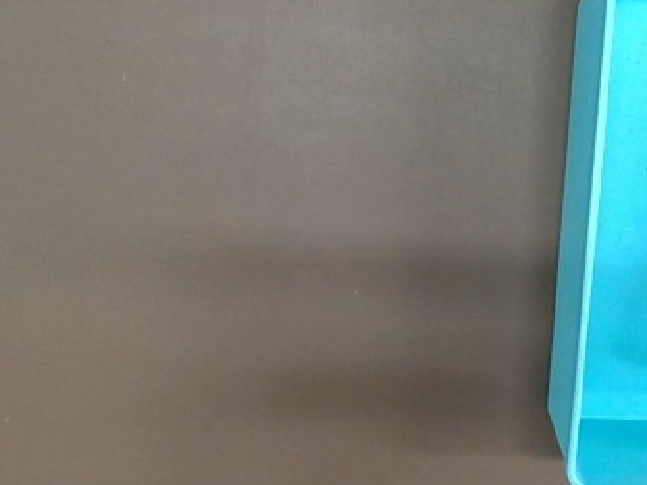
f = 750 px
| measured depth of pixel (139, 218) | 0.539 m. |
| pixel (414, 147) distance from viewpoint | 0.519 m. |
| true distance pixel (336, 233) to pixel (139, 218) | 0.139 m. |
| camera range to pixel (191, 149) | 0.530 m. |
| depth at pixel (336, 233) | 0.531 m. |
| measured depth of pixel (513, 97) | 0.509 m. |
